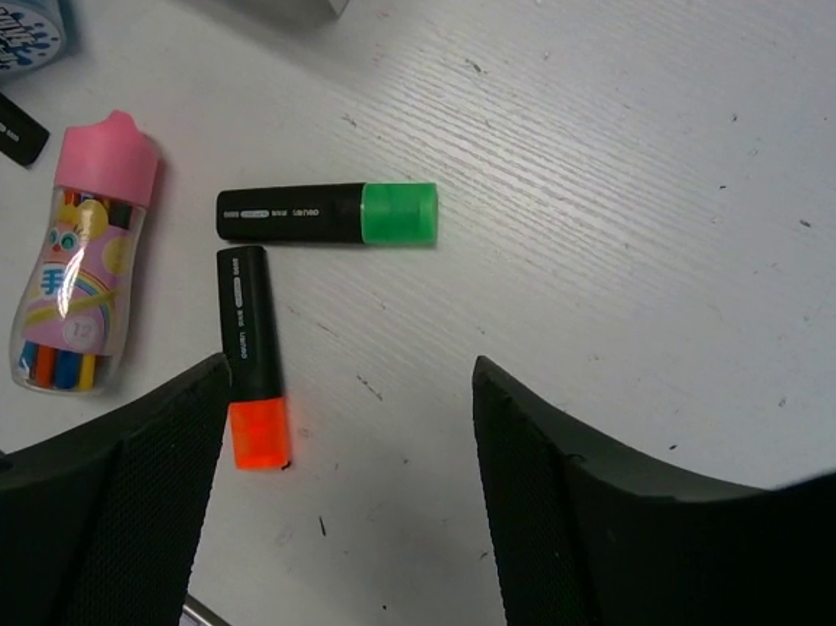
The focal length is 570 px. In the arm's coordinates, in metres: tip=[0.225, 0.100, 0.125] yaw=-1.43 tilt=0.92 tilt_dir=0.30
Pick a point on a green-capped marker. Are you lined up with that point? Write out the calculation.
Green-capped marker: at (327, 216)
Where the gripper would land if it went straight down: (412, 344)
Offset right in the image ~ -0.036 m
Offset up in the image ~ 0.058 m
Image right, in the arm's axes = (cos(yaw), sin(yaw)) = (cos(-1.43), sin(-1.43)) = (0.140, -0.990)
Image up, in the arm's axes = (-sin(yaw), cos(yaw)) = (0.990, 0.140)
Move = offset right * image right + offset up * image up = -0.036 * (0.140, -0.990) + 0.058 * (0.990, 0.140) = (0.052, 0.044) m
New position = tip + move = (0.225, 0.100) + (0.052, 0.044) = (0.277, 0.144) m
Length of the move = sqrt(0.052**2 + 0.044**2) = 0.068 m
Lined up (within 0.02 m)? 0.068 >= 0.02, so no
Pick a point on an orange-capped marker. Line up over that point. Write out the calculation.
Orange-capped marker: at (250, 357)
Where the gripper would land if it went straight down: (412, 344)
Offset right in the image ~ -0.074 m
Offset up in the image ~ -0.007 m
Image right, in the arm's axes = (cos(yaw), sin(yaw)) = (cos(-1.43), sin(-1.43)) = (0.140, -0.990)
Image up, in the arm's axes = (-sin(yaw), cos(yaw)) = (0.990, 0.140)
Move = offset right * image right + offset up * image up = -0.074 * (0.140, -0.990) + (-0.007) * (0.990, 0.140) = (-0.017, 0.072) m
New position = tip + move = (0.225, 0.100) + (-0.017, 0.072) = (0.208, 0.172) m
Length of the move = sqrt((-0.017)**2 + 0.072**2) = 0.074 m
Lined up already (within 0.02 m)? 0.074 >= 0.02, so no
